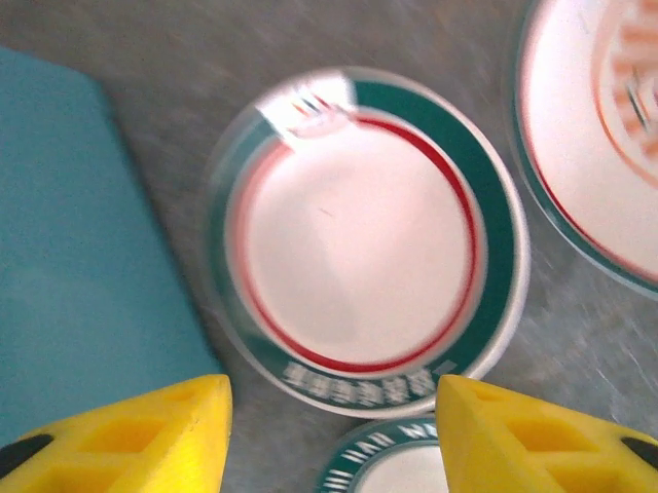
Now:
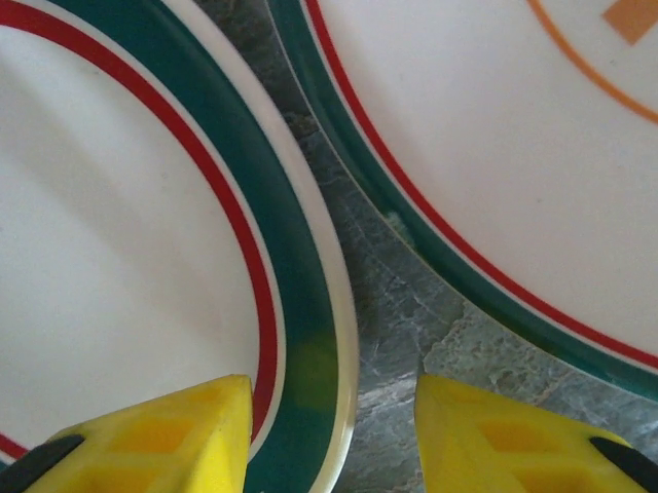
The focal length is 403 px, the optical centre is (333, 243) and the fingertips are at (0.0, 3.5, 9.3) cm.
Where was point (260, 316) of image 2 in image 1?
[470, 279]
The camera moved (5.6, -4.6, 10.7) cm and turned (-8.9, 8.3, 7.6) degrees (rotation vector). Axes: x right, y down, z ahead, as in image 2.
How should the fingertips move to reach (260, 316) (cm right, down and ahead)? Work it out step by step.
In image 1: (470, 279)
Lens distortion: small
With the camera's turn undone = (470, 279) rotated by (8.9, -8.3, -7.6) degrees = (407, 202)
Disparity in x = 407 - 260 = 147 px
Pixels from centre = 407 - 333 = 74 px
Depth = (focal length · move right - pixels from centre · move ahead) / disparity = (403 · 5.6 - 74 · 10.7) / 147 = (2256.8 - 791.8) / 147 = 1465 / 147 = 10.0 cm
Right of the camera = (x - centre x) · depth / focal length = (260 - 333) · 10.0 / 403 = -1.8 cm
Down from the camera = (y - centre y) · depth / focal length = (316 - 243) · 10.0 / 403 = 1.8 cm
From the fingertips = (right, down, depth) - fingertips = (-1.8, 1.8, 10.0) - (0.0, 3.5, 9.3) = (-1.8, -1.7, 0.7) cm
Between the fingers? maybe
